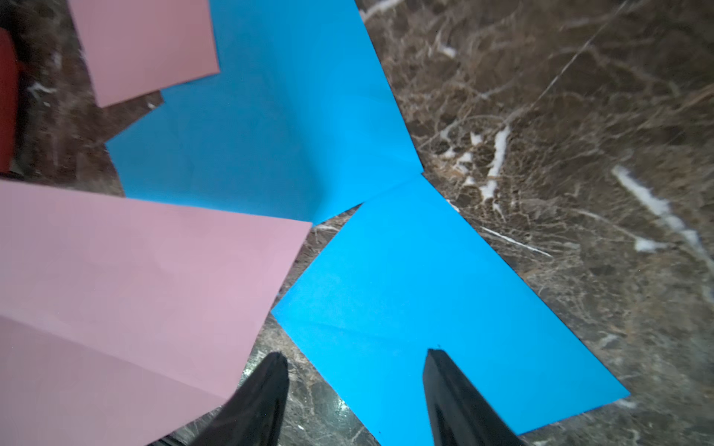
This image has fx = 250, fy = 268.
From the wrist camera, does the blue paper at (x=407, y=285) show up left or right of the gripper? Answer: Right
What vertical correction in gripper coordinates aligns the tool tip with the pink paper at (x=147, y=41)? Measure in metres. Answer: Up by 0.12 m
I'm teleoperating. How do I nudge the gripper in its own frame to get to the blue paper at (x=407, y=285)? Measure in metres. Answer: Right by 0.04 m; down by 0.04 m; forward by 0.09 m
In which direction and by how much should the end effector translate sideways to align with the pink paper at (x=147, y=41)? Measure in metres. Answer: Left by 0.19 m
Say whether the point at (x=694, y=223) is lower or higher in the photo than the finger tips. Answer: Higher
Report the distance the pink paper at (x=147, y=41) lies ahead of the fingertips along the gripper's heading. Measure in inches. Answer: Roughly 8 in
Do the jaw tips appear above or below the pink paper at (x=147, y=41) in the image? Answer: Below
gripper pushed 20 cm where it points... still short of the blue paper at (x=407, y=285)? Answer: No
